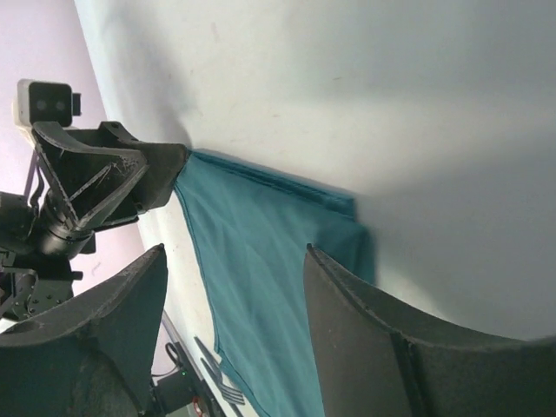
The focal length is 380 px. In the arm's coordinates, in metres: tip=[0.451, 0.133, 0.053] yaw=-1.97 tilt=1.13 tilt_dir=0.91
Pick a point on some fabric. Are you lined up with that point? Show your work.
Fabric: pixel (257, 213)
Spot straight below the gripper: (311, 225)
Gap right in the picture ≈ -0.044 m
Gap up in the picture ≈ -0.024 m (as if seen from straight overhead; perspective puts the point's pixel above the landing spot)
Picture right, in the arm's axes = (cos(yaw), sin(yaw)) = (cos(-1.97), sin(-1.97)) = (-0.389, -0.921)
Picture up, in the arm's axes = (-sin(yaw), cos(yaw)) = (0.921, -0.389)
Move = gap right · picture right + gap up · picture up = -0.044 · (-0.389, -0.921) + (-0.024) · (0.921, -0.389) = (-0.005, 0.050) m
New position = tip + move = (0.451, 0.133) + (-0.005, 0.050) = (0.446, 0.183) m
Distance to move = √((-0.005)² + 0.050²) = 0.050 m
Lined up (within 0.02 m)? 0.050 ≥ 0.02, so no
